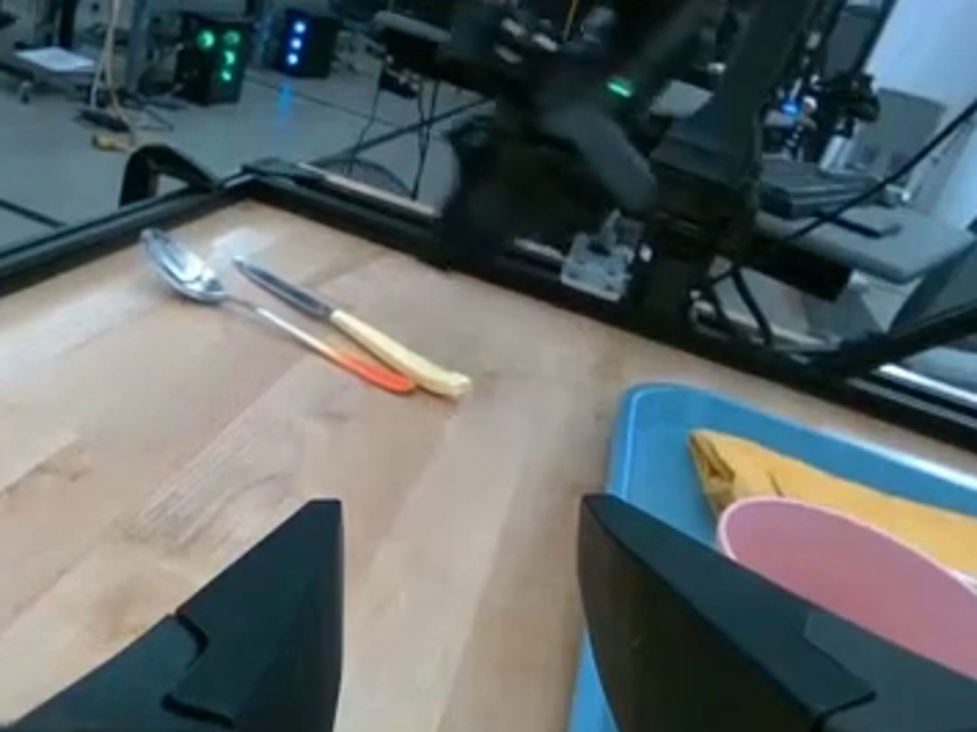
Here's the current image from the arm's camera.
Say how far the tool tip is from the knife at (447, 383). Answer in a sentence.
The straight-line distance between the gripper tips and the knife at (447, 383) is 16.7in.
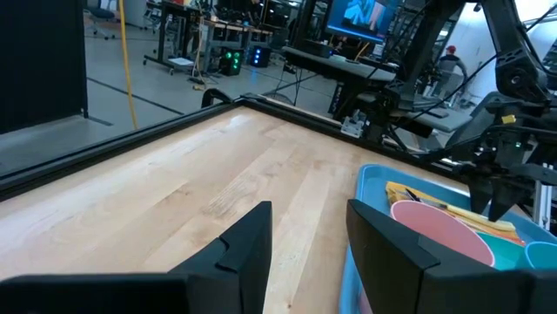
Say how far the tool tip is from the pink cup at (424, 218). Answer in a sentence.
The straight-line distance between the gripper tips and the pink cup at (424, 218) is 8.6in.
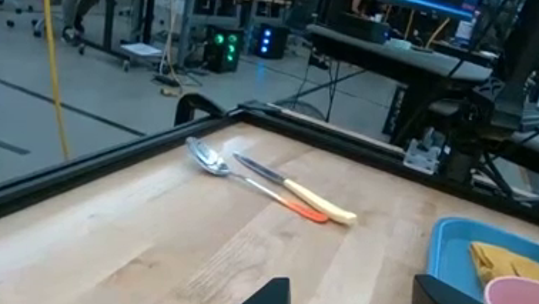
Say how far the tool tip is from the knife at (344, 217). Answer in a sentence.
The straight-line distance between the gripper tips and the knife at (344, 217) is 16.7in.
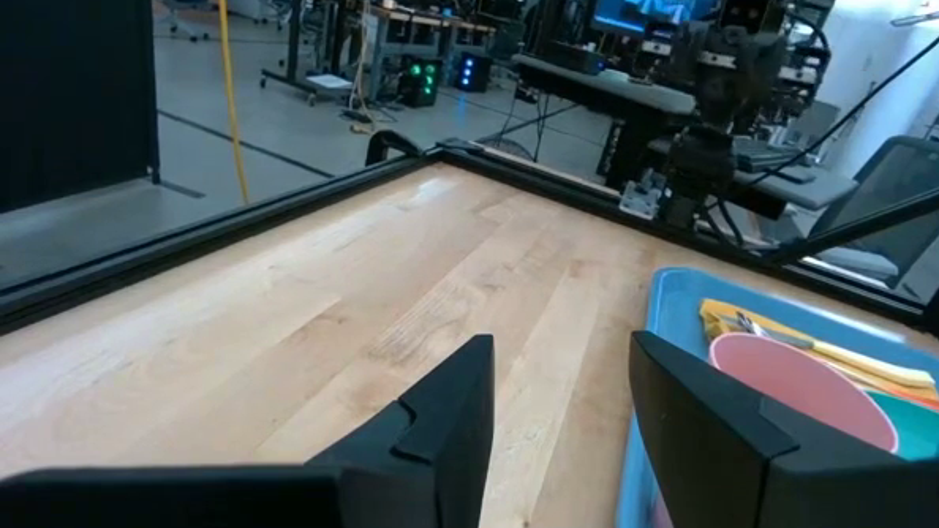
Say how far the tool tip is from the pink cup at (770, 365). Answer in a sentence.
The straight-line distance between the gripper tips and the pink cup at (770, 365) is 8.4in.
